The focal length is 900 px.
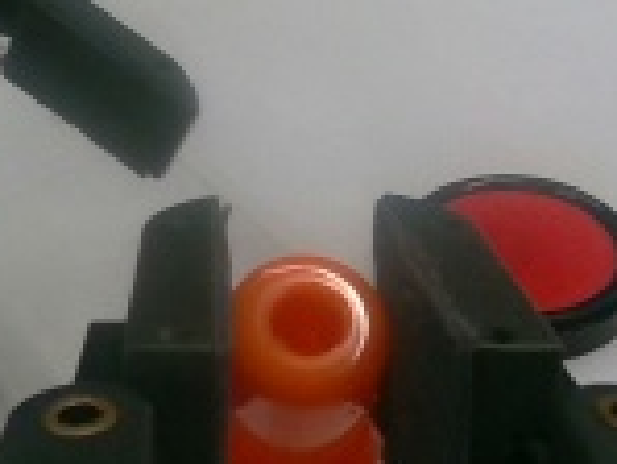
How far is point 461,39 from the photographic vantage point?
391 mm

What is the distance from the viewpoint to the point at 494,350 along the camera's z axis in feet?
0.233

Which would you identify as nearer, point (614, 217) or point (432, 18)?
point (614, 217)

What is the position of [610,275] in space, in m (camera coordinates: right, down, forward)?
(0.081, 0.012, 0.252)

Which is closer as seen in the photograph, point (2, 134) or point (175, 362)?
point (175, 362)

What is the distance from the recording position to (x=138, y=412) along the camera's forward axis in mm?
65

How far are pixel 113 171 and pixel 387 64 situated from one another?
0.125m

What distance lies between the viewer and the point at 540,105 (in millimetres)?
346

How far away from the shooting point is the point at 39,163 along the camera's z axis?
0.336 meters

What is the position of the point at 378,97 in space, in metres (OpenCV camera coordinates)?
(0.027, -0.053, 0.358)

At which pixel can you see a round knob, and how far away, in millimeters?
(304, 333), 87 millimeters

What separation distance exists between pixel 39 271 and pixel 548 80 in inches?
8.12

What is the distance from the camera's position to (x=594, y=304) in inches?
9.53

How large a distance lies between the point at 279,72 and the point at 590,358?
189mm

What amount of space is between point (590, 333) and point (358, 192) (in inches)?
3.83

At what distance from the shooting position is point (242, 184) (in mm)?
317

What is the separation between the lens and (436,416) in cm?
7.6
